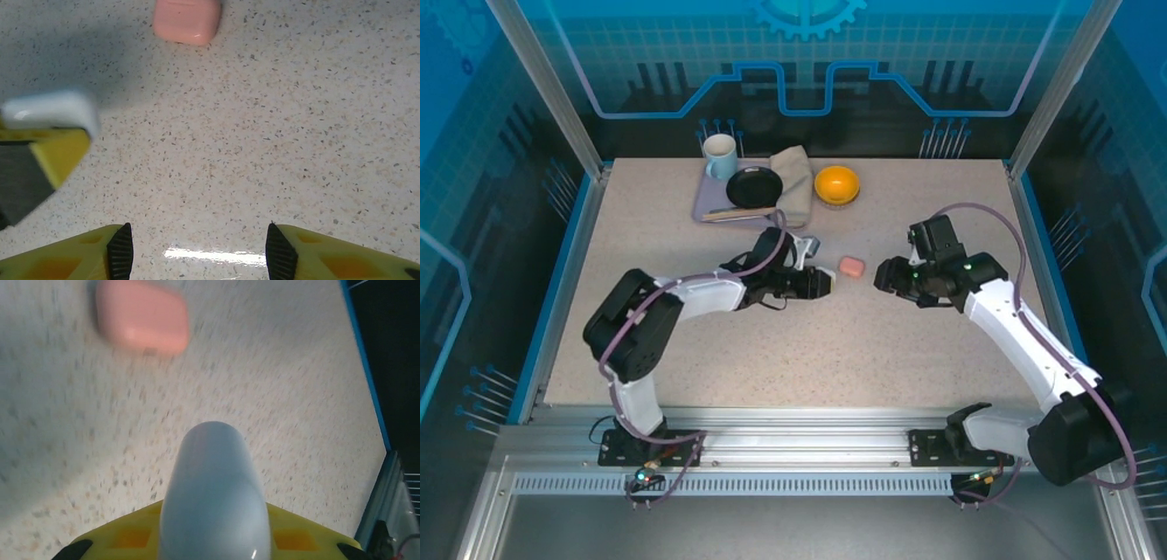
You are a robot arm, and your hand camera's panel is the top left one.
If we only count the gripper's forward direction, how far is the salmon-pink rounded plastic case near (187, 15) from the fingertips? For the fingertips to be even with the salmon-pink rounded plastic case near (187, 15), the arm must advance 18.9 cm.
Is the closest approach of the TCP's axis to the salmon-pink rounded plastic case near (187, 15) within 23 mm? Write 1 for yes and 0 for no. 0
